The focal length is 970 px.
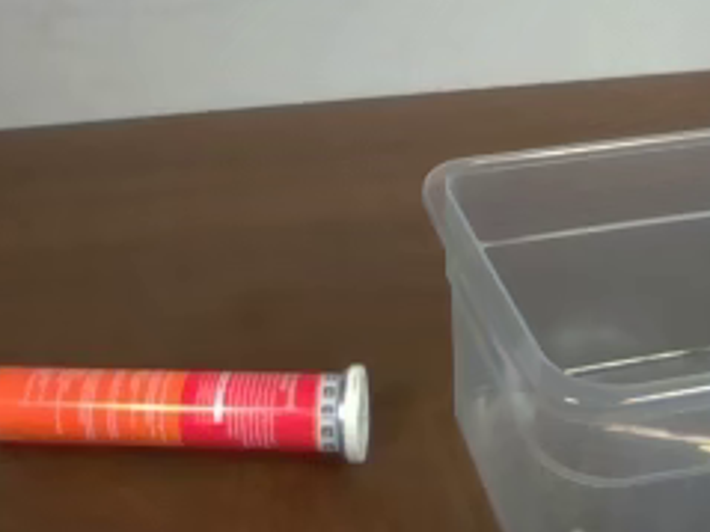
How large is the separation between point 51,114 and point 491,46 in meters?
0.289

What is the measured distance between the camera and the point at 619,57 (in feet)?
2.154

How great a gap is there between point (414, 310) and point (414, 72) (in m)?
0.253

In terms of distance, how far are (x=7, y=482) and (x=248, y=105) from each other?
1.110 ft

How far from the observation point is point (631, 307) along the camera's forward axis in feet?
1.227

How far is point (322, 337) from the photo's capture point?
420mm

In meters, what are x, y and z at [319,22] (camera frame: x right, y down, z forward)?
(-0.022, -0.156, 0.613)

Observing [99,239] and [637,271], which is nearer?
[637,271]

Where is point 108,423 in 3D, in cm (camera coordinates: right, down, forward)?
(-8.7, 5.6, 35.1)

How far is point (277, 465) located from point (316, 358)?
6.3 centimetres

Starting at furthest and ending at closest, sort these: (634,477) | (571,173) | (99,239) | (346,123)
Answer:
(346,123)
(99,239)
(571,173)
(634,477)

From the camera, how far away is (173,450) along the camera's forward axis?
1.194 feet

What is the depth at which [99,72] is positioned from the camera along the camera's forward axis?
0.607 metres

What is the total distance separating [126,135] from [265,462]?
302mm

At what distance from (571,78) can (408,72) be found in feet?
0.382

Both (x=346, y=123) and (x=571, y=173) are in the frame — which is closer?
(x=571, y=173)

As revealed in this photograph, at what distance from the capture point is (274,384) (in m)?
0.348

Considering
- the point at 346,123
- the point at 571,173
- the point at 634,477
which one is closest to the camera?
the point at 634,477

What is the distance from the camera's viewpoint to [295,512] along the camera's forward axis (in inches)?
13.27

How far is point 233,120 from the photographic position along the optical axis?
0.615m

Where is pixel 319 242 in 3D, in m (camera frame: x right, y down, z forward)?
(-0.017, -0.012, 0.485)

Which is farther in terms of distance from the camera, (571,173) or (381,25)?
(381,25)

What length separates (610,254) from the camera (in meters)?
0.355
